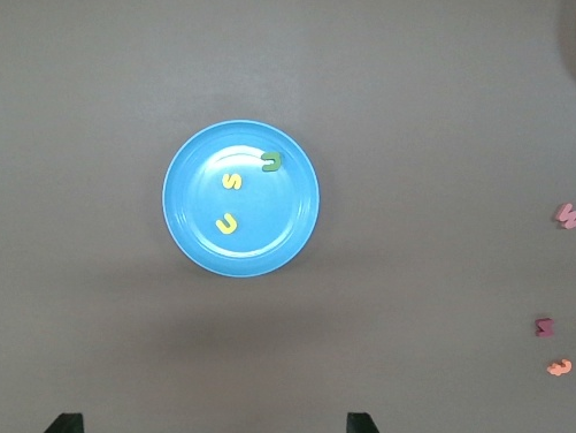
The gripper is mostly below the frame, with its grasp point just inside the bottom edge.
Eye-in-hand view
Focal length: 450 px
Straight-line distance, gripper fingertips to the blue plate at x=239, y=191 (m)?
Approximately 0.440 m
